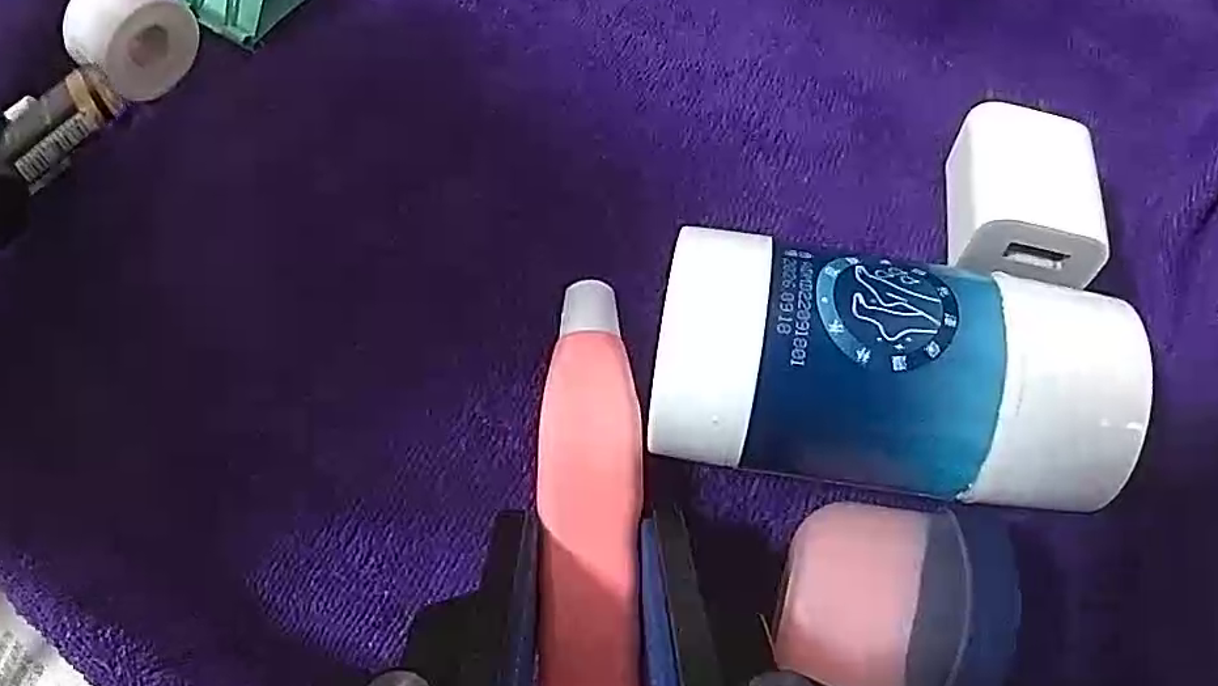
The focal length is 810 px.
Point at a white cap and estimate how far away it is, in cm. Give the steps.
Position in the image: (707, 365)
Edges: (693, 460), (728, 231)
Size in pixels = sqrt((728 - 693)**2 + (460 - 231)**2) = 232 px
Actual size ~ 3.3 cm
Distance = focal length * actual size / size in pixels = 810 * 3.3 / 232 = 11.5 cm
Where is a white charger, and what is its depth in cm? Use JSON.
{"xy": [1019, 176], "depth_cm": 12.5}
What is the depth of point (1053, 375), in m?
0.099
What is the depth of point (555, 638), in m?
0.110
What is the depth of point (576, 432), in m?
0.126
